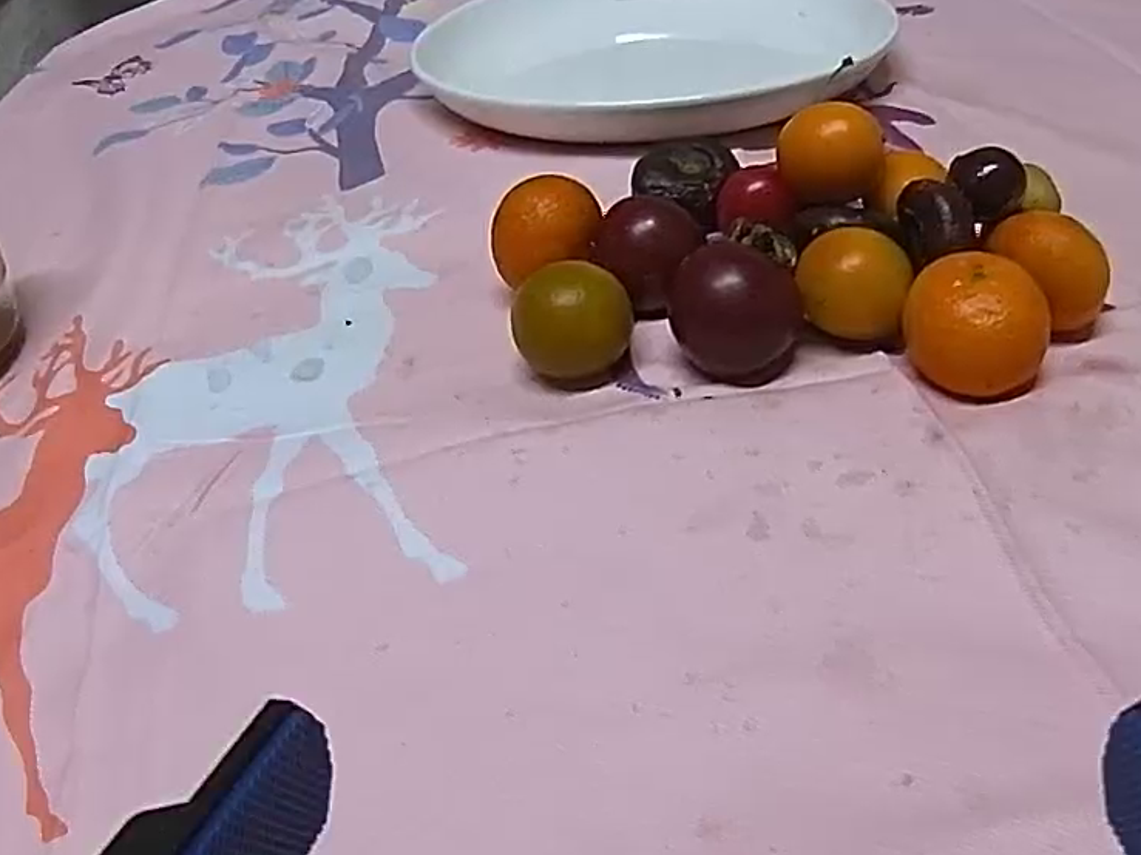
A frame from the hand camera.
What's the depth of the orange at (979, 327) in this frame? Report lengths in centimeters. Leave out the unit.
27.0

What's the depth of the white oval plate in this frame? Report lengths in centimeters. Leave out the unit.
51.5

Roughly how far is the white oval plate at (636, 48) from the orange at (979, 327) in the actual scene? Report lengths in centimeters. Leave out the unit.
33.6

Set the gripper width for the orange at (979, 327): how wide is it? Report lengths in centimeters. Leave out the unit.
4.5

